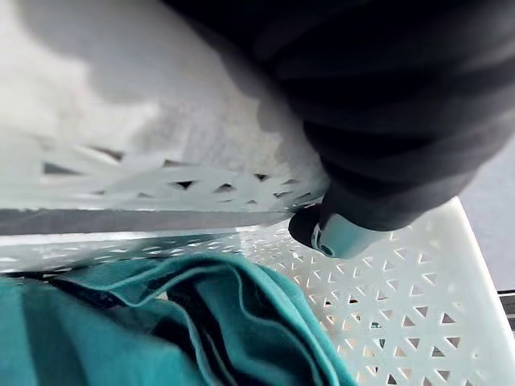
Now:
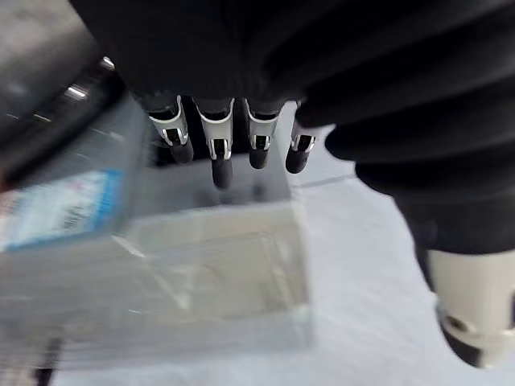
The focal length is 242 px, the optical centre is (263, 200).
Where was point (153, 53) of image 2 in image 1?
on the gripper
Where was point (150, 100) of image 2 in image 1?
on the gripper
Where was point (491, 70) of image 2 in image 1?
on the gripper
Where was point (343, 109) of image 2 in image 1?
on the gripper
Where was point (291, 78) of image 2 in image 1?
on the gripper
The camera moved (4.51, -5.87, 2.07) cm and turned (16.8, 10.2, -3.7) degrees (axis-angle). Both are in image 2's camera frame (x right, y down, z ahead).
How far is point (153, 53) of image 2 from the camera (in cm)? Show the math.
Same point in image 1: it moves with the camera, so can't triangulate
Depth ≈ 6.9 cm
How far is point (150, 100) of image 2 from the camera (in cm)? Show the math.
Same point in image 1: it moves with the camera, so can't triangulate
Depth ≈ 9.7 cm
